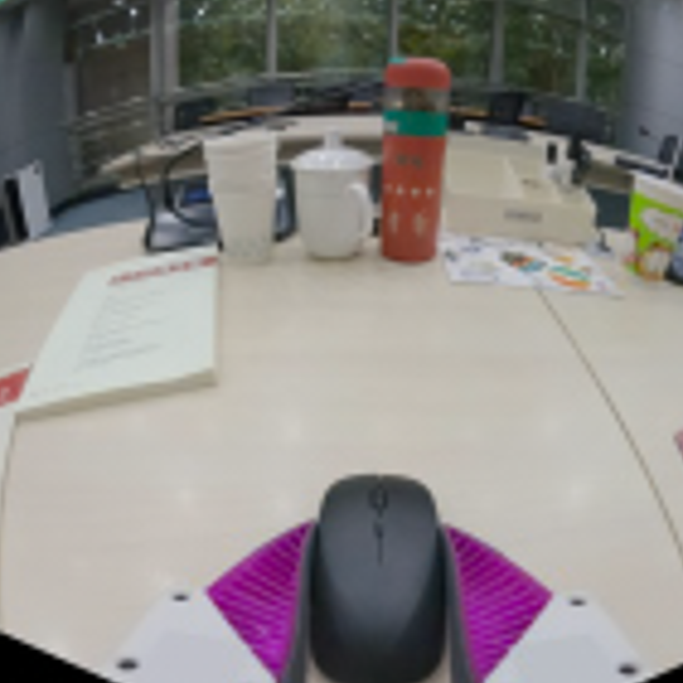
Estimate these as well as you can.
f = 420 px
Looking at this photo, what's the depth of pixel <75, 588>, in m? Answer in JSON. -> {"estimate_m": 0.161}
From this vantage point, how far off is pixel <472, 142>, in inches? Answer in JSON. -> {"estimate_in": 22.5}
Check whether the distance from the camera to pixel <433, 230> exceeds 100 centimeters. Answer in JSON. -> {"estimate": false}
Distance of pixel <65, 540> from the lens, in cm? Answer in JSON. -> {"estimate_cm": 18.5}
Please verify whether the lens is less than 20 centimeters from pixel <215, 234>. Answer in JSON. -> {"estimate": false}
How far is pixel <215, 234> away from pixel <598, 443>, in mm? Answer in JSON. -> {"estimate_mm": 468}
